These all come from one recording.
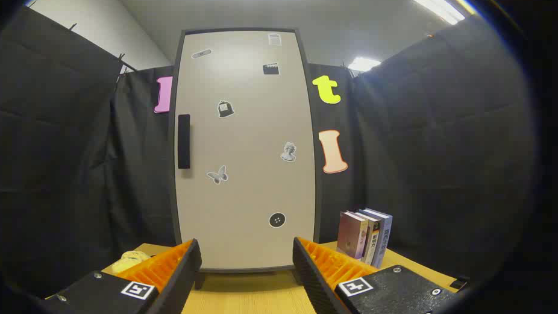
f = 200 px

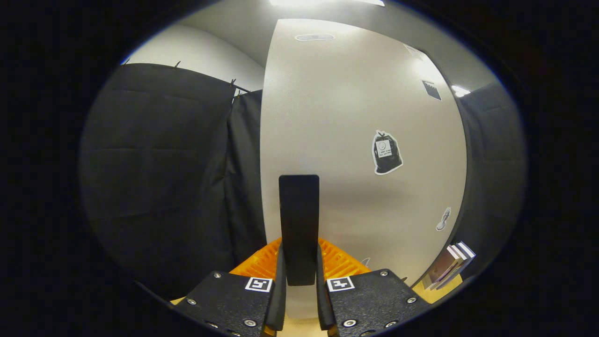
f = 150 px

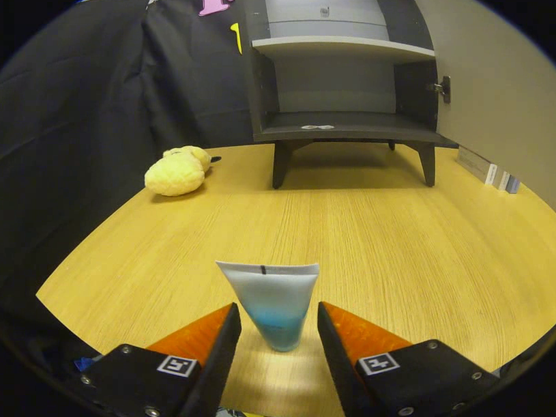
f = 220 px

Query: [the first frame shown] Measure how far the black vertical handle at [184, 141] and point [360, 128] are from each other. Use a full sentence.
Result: The distance of the black vertical handle at [184, 141] from point [360, 128] is about 1.220 m.
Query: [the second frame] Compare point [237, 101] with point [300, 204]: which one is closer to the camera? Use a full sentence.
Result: Comparing point [237, 101] with point [300, 204], the nearer to the camera is point [300, 204].
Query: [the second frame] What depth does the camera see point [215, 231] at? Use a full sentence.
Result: Looking through the camera, point [215, 231] is about 0.906 m away.
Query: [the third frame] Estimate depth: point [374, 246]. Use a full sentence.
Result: The depth of point [374, 246] is 0.260 m.
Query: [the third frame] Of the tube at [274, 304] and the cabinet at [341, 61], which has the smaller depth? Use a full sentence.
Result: Between the cabinet at [341, 61] and the tube at [274, 304], the nearer to the camera turns out to be the tube.
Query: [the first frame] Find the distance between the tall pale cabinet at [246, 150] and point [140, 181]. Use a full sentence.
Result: The distance separating the tall pale cabinet at [246, 150] and point [140, 181] is roughly 0.974 m.
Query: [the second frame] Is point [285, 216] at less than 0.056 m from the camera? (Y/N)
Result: N
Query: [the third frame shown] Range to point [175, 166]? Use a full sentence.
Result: The depth at point [175, 166] is 0.406 m.
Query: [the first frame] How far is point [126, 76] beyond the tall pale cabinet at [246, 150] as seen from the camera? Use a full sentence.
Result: Point [126, 76] sits deeper in the scene than the tall pale cabinet at [246, 150], by 0.649 m.
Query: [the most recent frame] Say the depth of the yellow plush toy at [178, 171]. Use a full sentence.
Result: The camera is separated from the yellow plush toy at [178, 171] by 0.406 m.
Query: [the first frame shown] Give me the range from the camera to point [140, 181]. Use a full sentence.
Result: The range from the camera to point [140, 181] is 1.006 m.
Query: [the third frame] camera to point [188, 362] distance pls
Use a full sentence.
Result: From the lens, point [188, 362] is about 0.064 m away.
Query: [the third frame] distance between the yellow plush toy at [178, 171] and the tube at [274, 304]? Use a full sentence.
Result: The estimated distance from the tube at [274, 304] to the yellow plush toy at [178, 171] is 0.382 m.
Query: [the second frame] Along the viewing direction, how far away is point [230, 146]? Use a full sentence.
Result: From where the picture was taken, point [230, 146] is about 1.090 m away.
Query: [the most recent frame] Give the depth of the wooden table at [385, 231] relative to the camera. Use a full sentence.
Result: The wooden table at [385, 231] lies at roughly 0.281 m from the camera.
